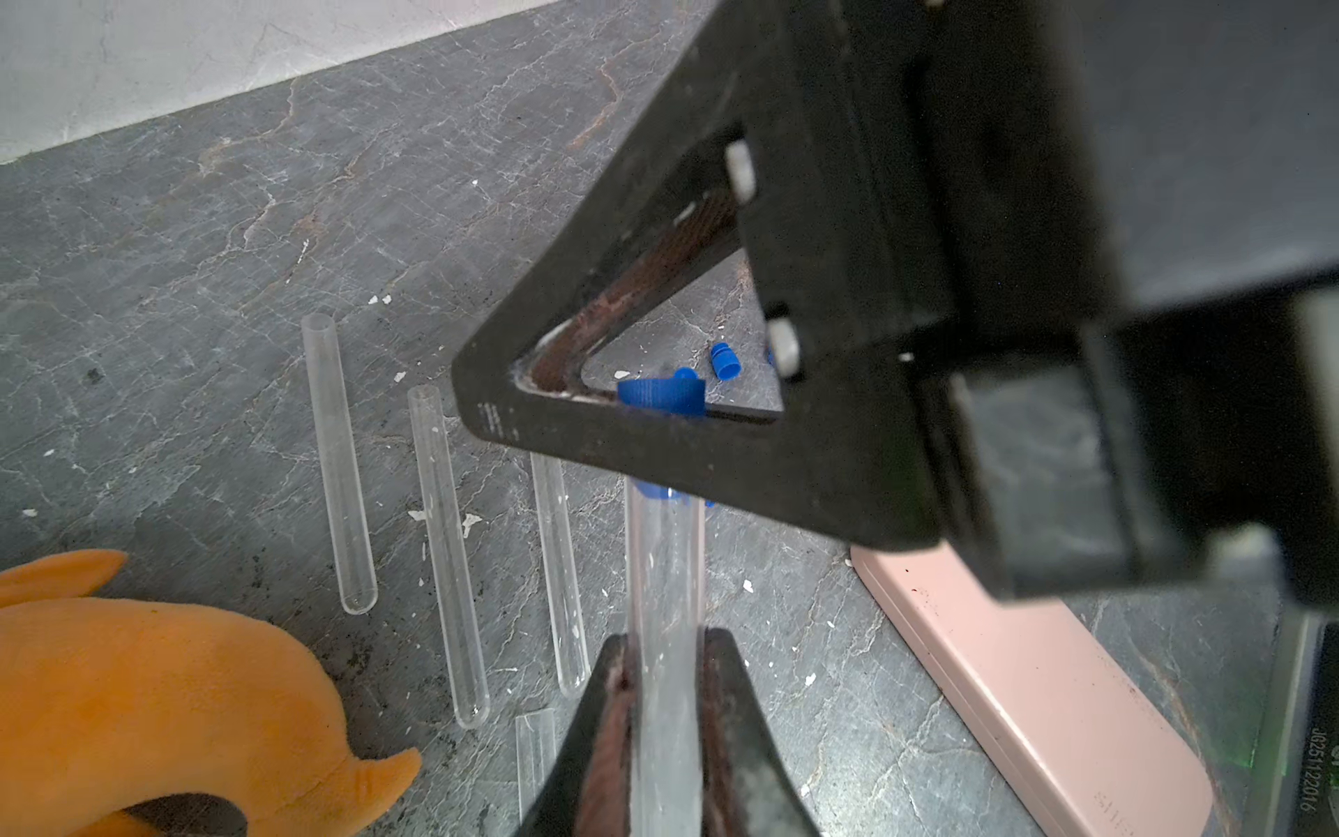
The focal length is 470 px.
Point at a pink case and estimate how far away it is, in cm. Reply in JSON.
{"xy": [1095, 762], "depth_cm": 20.0}
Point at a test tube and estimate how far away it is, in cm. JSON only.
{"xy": [467, 675], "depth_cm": 20.1}
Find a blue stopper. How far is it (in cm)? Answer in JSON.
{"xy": [727, 367], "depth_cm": 29.3}
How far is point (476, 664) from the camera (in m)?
0.20
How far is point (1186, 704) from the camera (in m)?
0.25
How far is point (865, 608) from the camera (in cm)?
24.3
